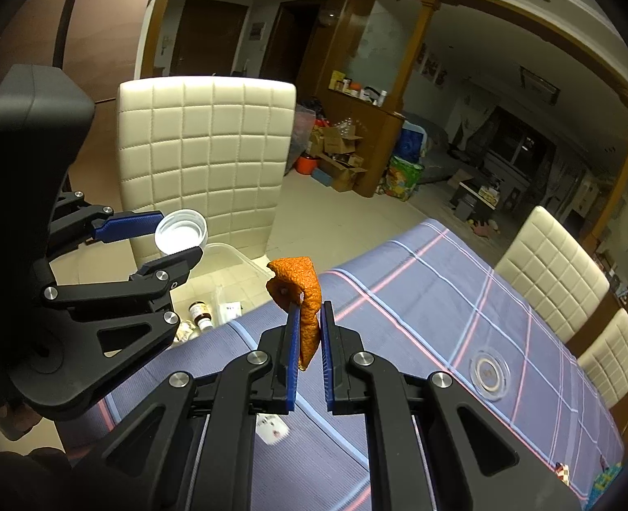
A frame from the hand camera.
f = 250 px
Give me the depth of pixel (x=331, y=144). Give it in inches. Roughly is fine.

I'd say 84 in.

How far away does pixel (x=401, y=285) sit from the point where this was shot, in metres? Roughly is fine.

About 0.37 m from the camera.

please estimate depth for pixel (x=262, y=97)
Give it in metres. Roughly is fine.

Maybe 0.45 m.

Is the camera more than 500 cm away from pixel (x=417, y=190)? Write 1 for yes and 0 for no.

0

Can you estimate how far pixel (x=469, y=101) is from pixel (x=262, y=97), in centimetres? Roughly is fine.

~598 cm

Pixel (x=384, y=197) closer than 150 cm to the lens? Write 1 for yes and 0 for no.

0

